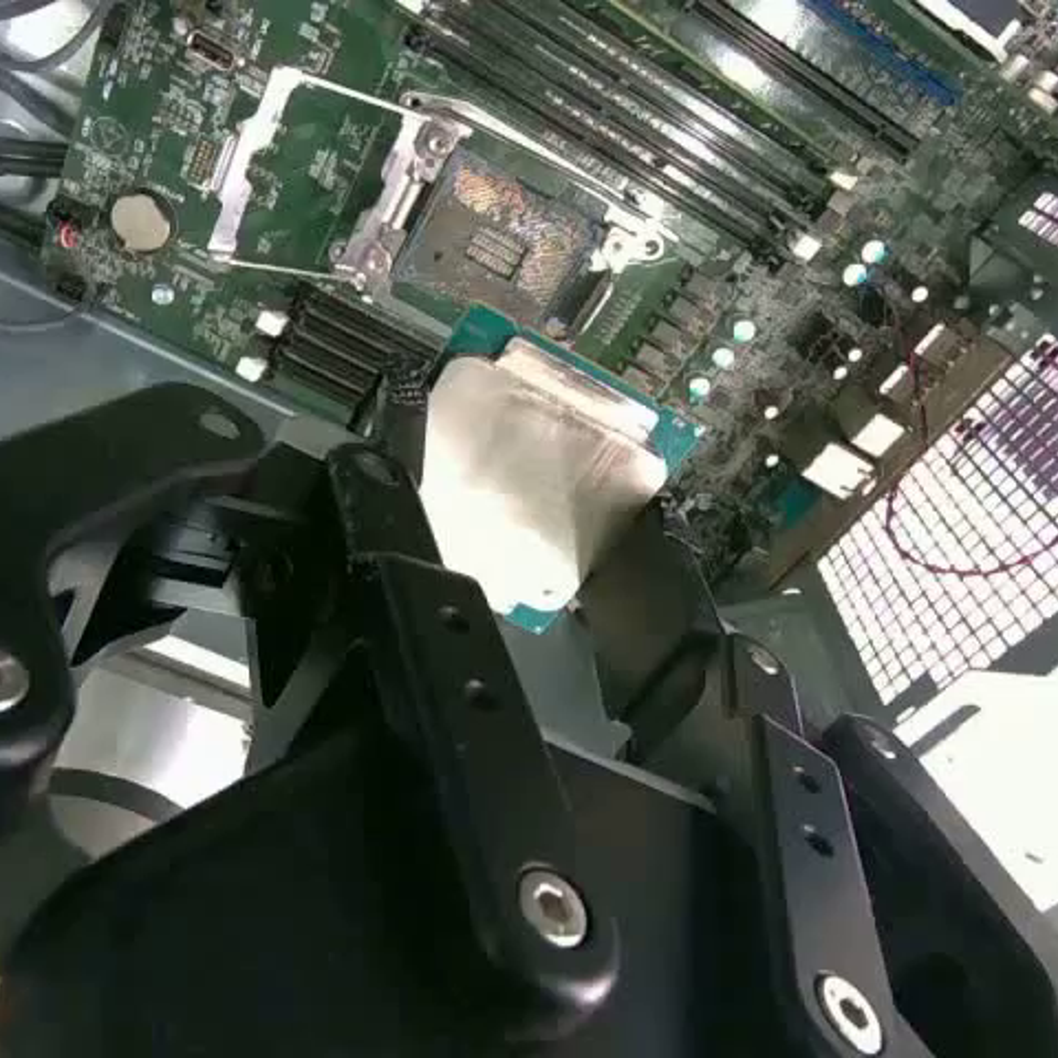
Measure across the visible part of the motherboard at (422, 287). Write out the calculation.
Real size ≈ 32.7 cm
Edges: (58, 287), (968, 287)
Size in the image = 968 - 58 = 910 px
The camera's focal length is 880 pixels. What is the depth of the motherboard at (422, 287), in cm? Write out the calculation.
Depth = focal length * real size / size in the image = 880 * 32.7 / 910 = 31.6 cm
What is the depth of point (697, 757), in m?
0.102
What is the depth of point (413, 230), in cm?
30.2
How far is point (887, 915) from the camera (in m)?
0.100
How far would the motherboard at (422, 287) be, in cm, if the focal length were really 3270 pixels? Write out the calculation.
Depth = focal length * real size / size in the image = 3270 * 32.7 / 910 = 117.5 cm
